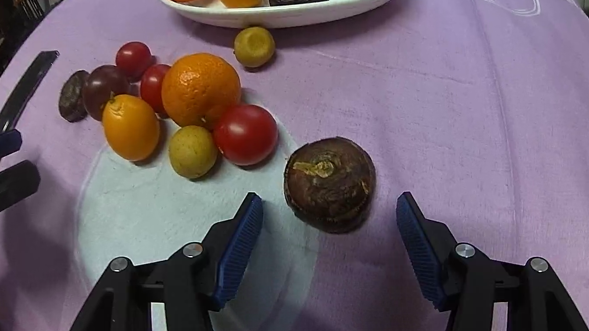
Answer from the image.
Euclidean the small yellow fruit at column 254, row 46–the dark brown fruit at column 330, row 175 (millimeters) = 94
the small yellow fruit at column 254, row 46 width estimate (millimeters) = 26
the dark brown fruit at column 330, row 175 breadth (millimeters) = 39
